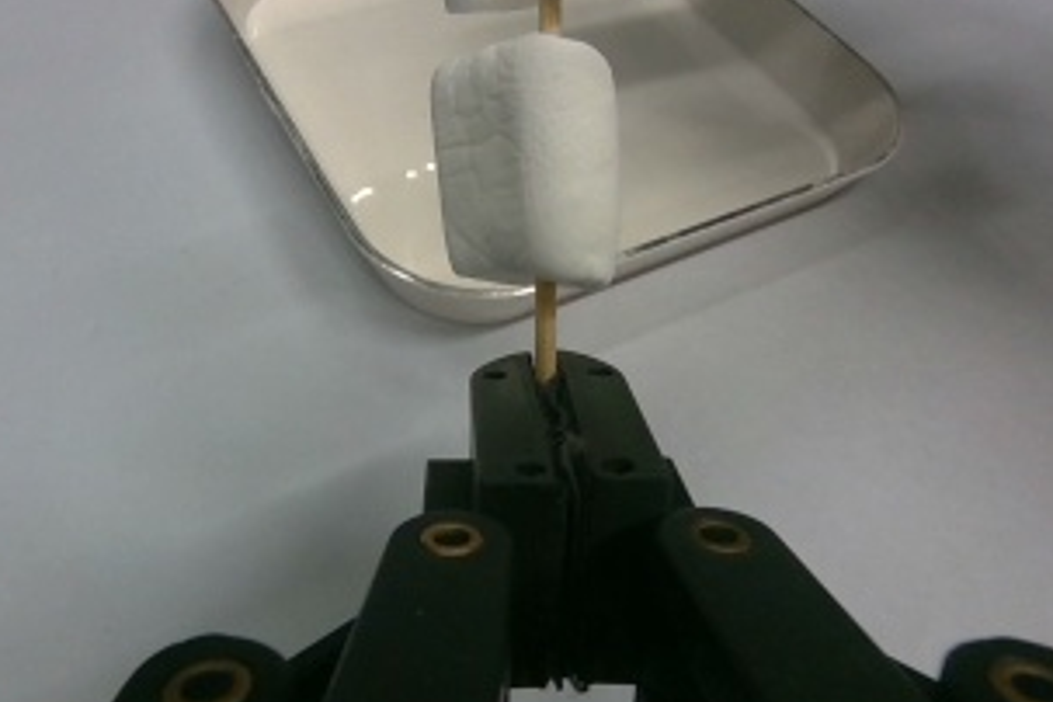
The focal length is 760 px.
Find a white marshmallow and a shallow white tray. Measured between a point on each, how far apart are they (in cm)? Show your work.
White marshmallow: pixel (523, 95), depth: about 9.4 cm
Shallow white tray: pixel (759, 112), depth: about 21.5 cm
Gap in the image plane: about 8.8 cm
Depth gap = 21.5 - 9.4 = 12.1 cm
Distance = sqrt(gap in the image plane^2 + depth gap^2) = sqrt(8.8^2 + 12.1^2) = 15.0 cm
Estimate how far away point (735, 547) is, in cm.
7.1
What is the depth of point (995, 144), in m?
0.22
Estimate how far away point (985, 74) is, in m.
0.24
